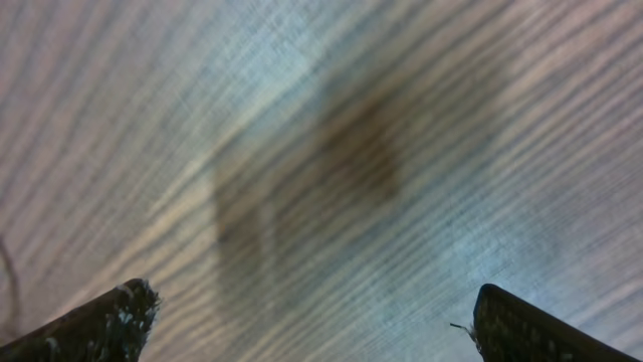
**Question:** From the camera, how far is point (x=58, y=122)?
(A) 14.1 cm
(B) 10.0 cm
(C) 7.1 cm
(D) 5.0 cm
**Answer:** A

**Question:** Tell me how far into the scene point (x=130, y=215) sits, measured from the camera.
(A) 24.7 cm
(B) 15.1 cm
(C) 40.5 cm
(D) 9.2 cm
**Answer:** B

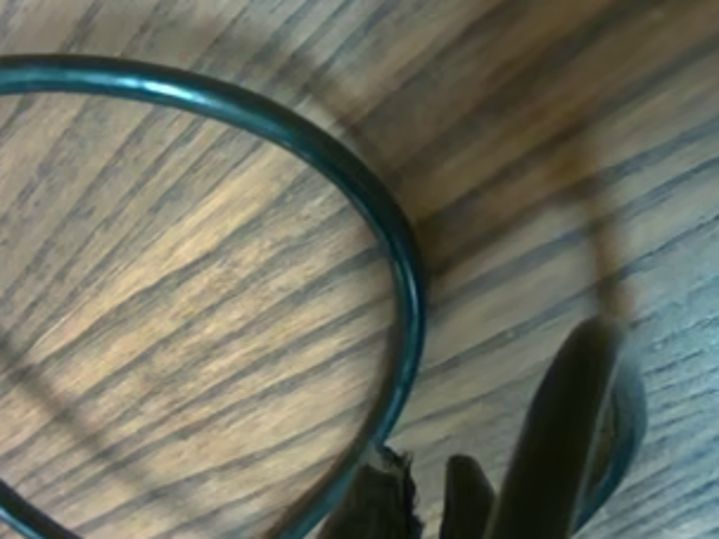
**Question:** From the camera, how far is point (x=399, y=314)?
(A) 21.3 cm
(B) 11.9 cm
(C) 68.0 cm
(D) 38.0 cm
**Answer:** B

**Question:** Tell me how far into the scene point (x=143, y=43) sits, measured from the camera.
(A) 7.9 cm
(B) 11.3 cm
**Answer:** B

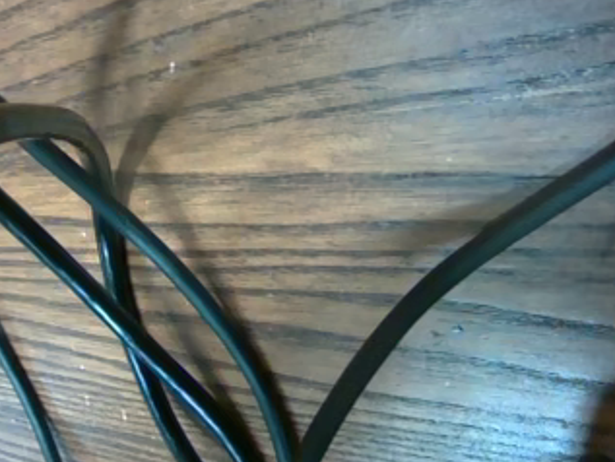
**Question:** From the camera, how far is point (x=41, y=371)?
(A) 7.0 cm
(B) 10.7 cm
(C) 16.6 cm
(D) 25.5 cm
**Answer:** C

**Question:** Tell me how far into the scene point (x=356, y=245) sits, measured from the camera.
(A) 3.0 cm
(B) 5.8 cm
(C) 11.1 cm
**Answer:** C

